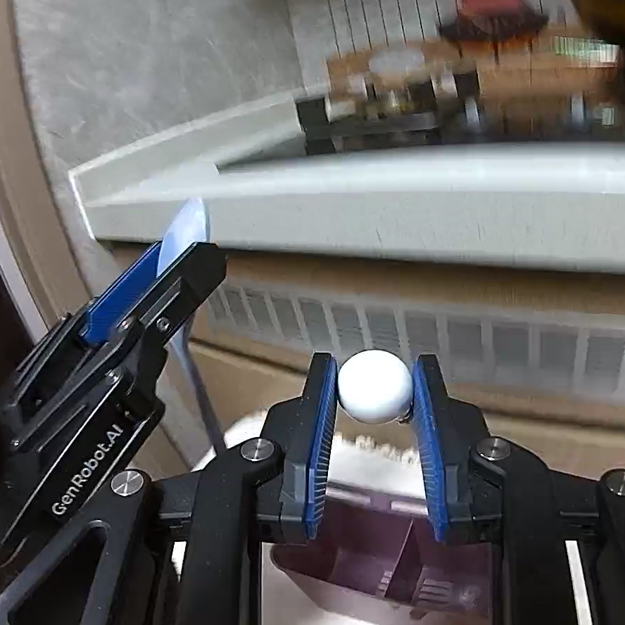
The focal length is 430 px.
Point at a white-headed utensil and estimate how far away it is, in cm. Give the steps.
Position in the image: (374, 386)
Edge pixels: (375, 350), (375, 424)
Apparent size = 424 - 350 = 74 px
Real size: about 2.0 cm
Distance = focal length * real size / apparent size = 430 * 2.0 / 74 = 11.6 cm
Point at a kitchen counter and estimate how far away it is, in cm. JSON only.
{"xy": [516, 212], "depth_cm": 24.6}
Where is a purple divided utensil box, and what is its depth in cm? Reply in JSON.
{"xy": [376, 557], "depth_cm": 33.8}
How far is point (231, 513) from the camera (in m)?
0.059
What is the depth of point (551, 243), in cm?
24.4
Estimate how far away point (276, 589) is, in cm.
31.9
